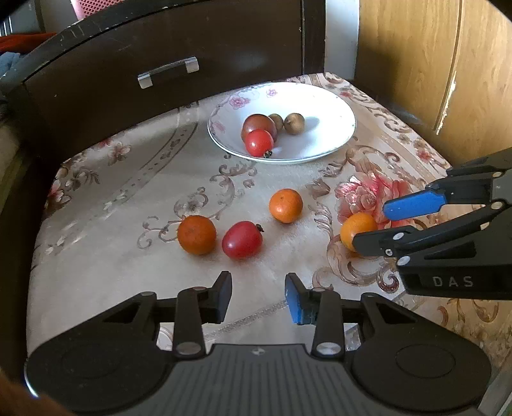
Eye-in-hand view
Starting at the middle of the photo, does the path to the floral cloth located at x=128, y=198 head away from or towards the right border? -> away from
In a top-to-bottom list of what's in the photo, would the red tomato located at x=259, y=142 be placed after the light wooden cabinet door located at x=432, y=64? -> yes
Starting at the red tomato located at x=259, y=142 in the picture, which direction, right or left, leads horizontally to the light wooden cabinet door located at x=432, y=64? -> right
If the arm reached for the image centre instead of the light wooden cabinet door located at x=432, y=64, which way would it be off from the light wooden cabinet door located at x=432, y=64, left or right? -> left
